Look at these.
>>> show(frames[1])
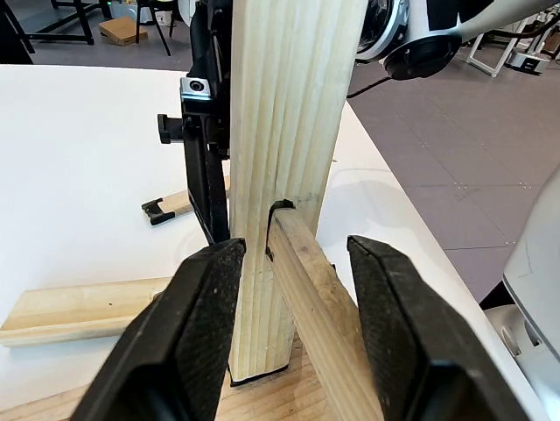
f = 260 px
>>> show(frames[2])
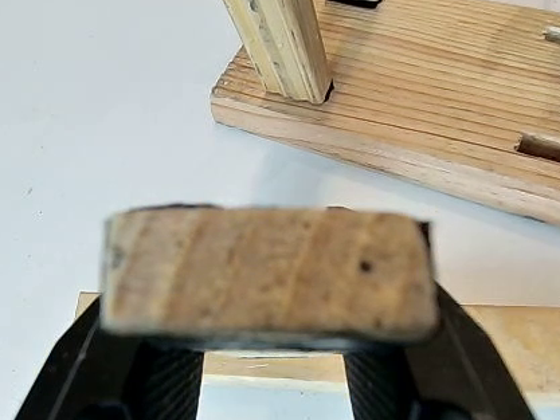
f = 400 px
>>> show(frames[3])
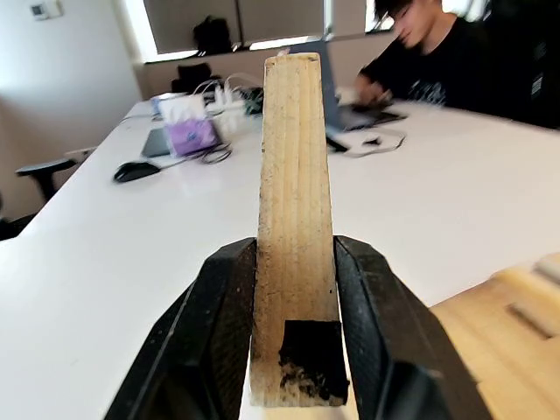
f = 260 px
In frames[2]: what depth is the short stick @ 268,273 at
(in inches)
The camera is separated from the short stick @ 268,273 by 2.1 in.

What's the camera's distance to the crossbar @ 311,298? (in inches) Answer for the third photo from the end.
From the lens, the crossbar @ 311,298 is about 3.6 in away.

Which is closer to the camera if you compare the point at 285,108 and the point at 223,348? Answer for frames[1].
Of the point at 285,108 and the point at 223,348, nearest the camera position is the point at 223,348.

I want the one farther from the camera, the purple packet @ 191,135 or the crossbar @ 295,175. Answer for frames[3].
Of the purple packet @ 191,135 and the crossbar @ 295,175, the camera is farther from the purple packet.

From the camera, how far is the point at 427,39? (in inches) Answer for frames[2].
The point at 427,39 has a depth from the camera of 9.6 in.

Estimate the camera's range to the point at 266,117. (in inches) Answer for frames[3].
The z-distance from the camera to the point at 266,117 is 4.7 in.

